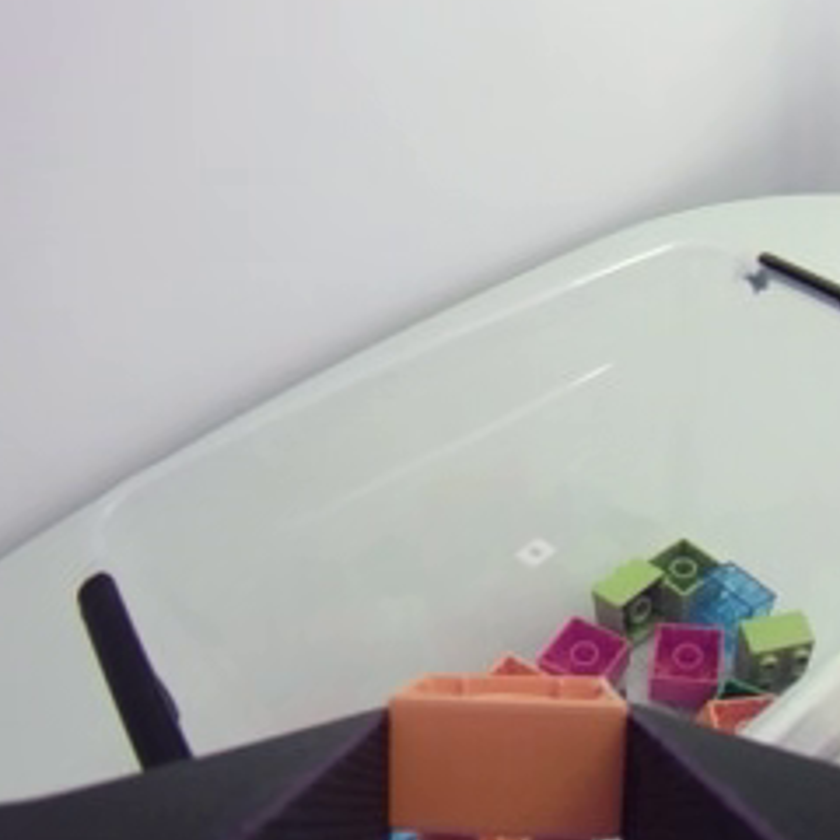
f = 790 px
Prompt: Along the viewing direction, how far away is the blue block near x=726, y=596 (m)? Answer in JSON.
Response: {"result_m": 0.37}

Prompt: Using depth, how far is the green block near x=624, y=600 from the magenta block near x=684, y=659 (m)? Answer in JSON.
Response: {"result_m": 0.04}

